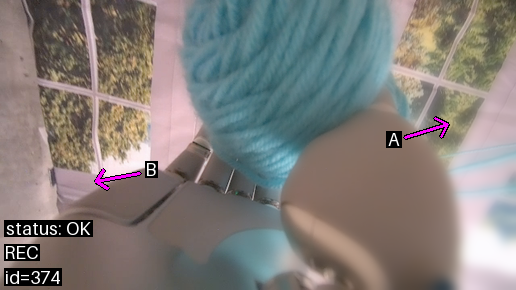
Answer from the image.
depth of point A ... 40.8 centimeters
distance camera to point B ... 47.6 centimeters
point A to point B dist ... 87.2 centimeters
